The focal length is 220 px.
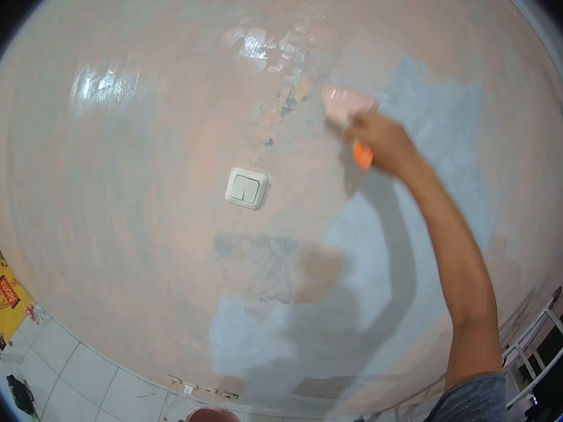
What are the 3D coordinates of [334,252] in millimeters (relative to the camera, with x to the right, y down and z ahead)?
(127, 100, 510)

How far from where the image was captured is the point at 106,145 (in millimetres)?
426

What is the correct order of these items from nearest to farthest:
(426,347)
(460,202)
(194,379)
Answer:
(460,202), (426,347), (194,379)

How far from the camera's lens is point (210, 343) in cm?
66.5

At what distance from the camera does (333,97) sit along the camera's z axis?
1.252 ft

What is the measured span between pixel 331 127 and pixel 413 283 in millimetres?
506

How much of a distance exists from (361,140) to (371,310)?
0.52 meters

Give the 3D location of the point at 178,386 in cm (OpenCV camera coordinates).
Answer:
(-60.2, 98.2, 82.5)

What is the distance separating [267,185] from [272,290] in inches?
11.17

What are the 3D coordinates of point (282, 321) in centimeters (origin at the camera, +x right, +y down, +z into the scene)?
(0.3, 33.3, 60.0)

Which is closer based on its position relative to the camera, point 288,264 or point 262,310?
point 288,264

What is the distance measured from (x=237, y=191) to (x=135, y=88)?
0.37m

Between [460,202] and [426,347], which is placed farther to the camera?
[426,347]

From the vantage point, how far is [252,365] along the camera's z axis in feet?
2.32

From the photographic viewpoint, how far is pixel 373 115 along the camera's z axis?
0.29 meters

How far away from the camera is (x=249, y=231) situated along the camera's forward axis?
1.630 ft

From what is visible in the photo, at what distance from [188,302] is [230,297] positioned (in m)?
0.15

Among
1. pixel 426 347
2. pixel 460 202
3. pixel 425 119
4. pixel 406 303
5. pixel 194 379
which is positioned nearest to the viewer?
pixel 425 119

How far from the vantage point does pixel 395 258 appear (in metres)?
0.51

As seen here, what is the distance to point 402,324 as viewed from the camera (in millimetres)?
615

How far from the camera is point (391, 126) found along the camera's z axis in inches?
10.58

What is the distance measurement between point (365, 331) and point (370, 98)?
0.69 m

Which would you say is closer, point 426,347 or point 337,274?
point 337,274
